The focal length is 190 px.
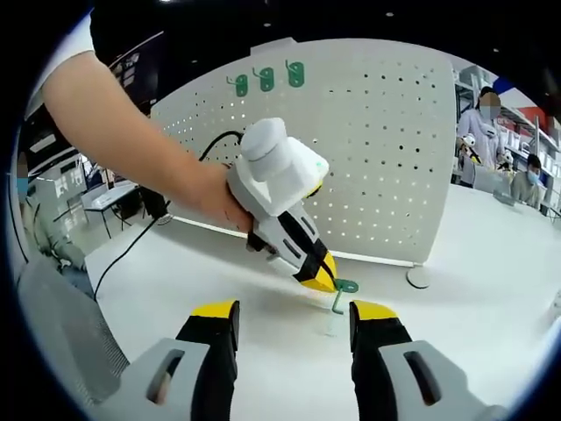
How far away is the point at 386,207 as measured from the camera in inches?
10.43

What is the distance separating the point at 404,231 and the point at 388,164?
0.381 ft

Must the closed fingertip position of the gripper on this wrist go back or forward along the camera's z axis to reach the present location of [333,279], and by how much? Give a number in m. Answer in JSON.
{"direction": "forward", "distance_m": 0.084}

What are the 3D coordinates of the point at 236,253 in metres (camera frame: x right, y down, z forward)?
(-0.111, 0.076, 0.359)

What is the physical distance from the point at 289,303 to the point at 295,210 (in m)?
0.135

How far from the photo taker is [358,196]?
0.276m

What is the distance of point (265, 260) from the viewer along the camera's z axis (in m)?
0.336

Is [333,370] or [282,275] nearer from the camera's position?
[333,370]

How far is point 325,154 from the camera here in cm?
26.9

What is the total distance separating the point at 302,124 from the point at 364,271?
262mm

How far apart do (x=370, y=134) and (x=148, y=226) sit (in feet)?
2.113

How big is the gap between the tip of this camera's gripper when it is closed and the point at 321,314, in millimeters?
128

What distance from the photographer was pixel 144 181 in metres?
0.137

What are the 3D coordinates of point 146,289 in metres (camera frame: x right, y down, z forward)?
(-0.268, 0.138, 0.247)

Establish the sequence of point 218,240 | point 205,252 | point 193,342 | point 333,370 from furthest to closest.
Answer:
point 218,240 → point 205,252 → point 333,370 → point 193,342

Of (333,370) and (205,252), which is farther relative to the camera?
(205,252)

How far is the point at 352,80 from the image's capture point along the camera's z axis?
0.202 meters

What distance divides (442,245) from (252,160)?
1.448 feet

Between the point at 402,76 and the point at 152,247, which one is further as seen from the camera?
the point at 152,247

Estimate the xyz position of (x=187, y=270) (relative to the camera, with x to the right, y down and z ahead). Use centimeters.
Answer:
(-20.0, 10.6, 30.6)

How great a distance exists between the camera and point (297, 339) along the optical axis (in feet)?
0.624

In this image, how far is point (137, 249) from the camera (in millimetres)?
361

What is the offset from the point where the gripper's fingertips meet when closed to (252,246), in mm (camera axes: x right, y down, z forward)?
(-53, -22, 64)

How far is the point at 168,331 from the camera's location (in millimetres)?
183

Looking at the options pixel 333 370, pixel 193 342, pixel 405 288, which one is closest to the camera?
pixel 193 342

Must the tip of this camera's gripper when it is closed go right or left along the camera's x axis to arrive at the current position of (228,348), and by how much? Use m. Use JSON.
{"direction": "left", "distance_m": 0.038}

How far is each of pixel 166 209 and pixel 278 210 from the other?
58.7 centimetres
